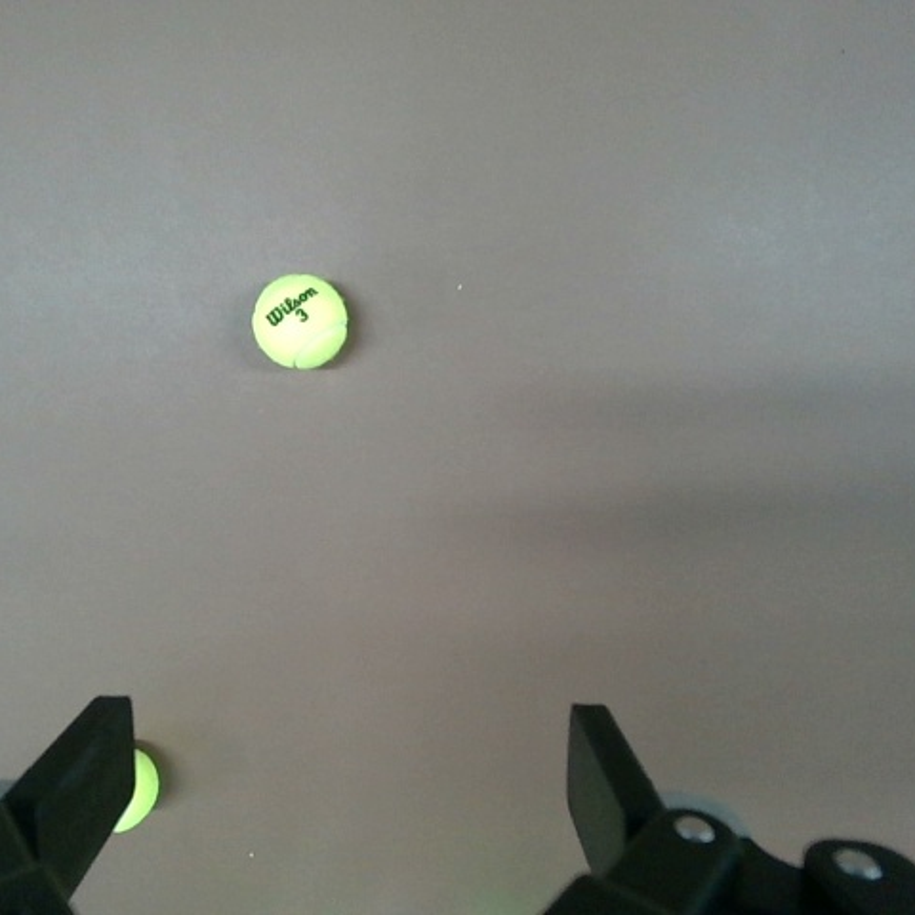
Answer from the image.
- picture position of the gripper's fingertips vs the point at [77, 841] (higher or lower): Higher.
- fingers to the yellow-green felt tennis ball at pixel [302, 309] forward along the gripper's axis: 364 millimeters.
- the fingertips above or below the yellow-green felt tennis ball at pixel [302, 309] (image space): Below.
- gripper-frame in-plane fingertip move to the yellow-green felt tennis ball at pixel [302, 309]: Left: 58 millimeters and up: 140 millimeters.
